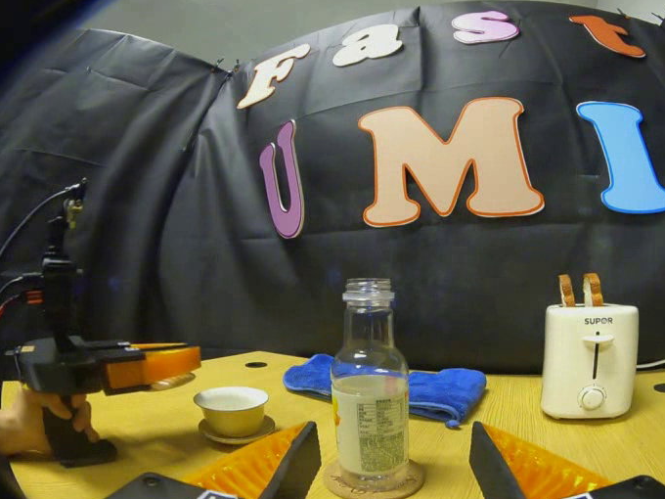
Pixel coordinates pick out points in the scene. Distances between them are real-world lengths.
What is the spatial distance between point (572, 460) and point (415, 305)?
0.44m

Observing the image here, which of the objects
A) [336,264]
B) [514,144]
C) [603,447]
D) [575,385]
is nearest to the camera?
[603,447]

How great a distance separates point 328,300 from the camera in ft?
2.36

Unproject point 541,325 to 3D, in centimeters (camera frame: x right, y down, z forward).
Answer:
(37.5, 14.9, 45.1)

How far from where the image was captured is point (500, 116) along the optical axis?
520 millimetres

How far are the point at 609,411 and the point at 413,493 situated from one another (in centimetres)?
27.9

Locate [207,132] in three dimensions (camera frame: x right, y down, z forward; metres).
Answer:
(-0.496, -0.510, 1.048)

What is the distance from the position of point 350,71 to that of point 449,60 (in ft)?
0.92

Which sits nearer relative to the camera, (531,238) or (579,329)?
(579,329)

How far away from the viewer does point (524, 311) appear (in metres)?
0.47

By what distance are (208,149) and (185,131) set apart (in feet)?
0.93

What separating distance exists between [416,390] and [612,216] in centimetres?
50.2

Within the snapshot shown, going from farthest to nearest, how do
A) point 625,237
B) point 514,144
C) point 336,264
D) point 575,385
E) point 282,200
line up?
point 282,200, point 336,264, point 514,144, point 625,237, point 575,385

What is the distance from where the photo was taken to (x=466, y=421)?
12.30 inches

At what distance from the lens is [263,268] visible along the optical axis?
83.0 cm

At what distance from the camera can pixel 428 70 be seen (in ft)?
2.06

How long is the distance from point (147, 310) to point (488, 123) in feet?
3.57

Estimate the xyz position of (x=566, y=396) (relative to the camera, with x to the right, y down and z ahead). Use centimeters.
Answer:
(27.4, 19.6, 25.1)

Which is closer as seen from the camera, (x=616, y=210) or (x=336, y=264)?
(x=616, y=210)

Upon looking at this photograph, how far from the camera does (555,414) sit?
0.26 m

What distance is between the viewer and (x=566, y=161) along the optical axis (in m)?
0.45

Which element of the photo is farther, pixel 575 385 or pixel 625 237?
pixel 625 237

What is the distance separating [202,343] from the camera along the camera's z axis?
0.84 meters
